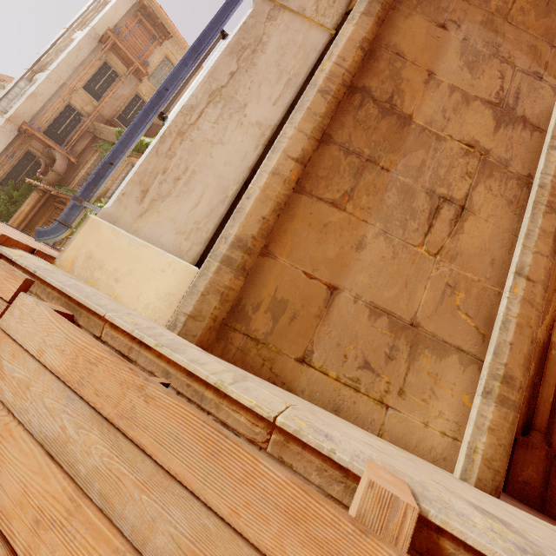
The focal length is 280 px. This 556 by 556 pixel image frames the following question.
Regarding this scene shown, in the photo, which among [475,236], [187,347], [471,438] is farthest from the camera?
[475,236]

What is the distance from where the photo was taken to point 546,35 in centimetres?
337

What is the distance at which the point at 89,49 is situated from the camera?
17.0 m

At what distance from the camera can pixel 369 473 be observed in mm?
759

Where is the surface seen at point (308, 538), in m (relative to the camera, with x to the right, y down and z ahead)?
(0.07, 0.62, 0.66)

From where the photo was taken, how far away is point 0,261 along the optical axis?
1424 mm

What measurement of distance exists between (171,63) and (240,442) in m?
27.4

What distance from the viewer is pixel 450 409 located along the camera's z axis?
7.48ft

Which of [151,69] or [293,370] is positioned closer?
[293,370]

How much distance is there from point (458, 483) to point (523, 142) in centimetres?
336

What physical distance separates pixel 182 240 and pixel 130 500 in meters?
2.06

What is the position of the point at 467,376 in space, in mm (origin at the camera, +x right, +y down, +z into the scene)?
(1611, 837, 2359)

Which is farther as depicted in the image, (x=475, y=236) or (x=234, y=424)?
(x=475, y=236)

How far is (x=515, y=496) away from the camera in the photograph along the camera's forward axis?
282 cm

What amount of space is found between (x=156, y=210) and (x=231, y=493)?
94.8 inches

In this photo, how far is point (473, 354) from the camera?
2408 mm

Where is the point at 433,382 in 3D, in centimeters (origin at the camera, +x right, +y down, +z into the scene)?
(129, 87, 231)

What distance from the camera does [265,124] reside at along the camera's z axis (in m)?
2.91

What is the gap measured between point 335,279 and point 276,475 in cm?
183

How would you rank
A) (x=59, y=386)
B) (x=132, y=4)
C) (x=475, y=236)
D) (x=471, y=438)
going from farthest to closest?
1. (x=132, y=4)
2. (x=475, y=236)
3. (x=471, y=438)
4. (x=59, y=386)

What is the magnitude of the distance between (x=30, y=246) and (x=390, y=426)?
316 centimetres

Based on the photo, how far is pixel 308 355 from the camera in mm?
2242

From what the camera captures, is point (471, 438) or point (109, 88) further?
point (109, 88)
